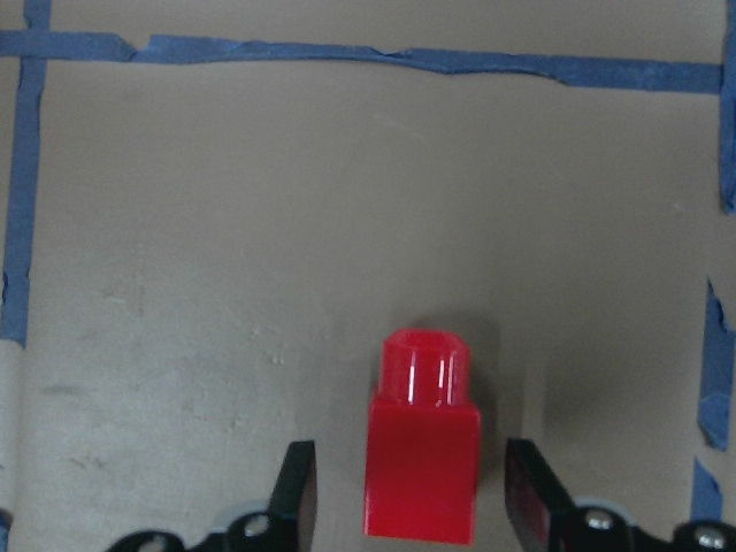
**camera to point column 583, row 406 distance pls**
Looks like 176 mm.

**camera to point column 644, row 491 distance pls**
Looks like 175 mm.

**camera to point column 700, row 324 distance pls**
Looks like 174 mm.

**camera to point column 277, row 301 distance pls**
Looks like 182 mm.

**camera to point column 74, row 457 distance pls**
Looks like 187 mm.

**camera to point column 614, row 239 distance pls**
Looks like 175 mm.

